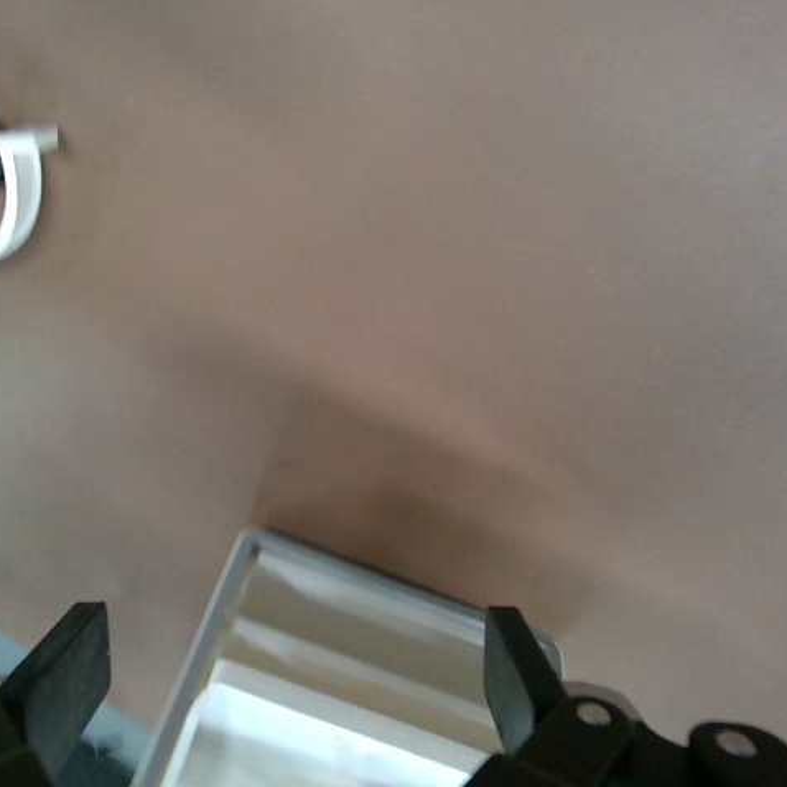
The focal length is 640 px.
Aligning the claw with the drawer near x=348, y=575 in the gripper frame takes 0.8 inches to the right and 4.5 inches down.
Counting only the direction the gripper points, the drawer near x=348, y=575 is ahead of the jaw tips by 13.9 inches.
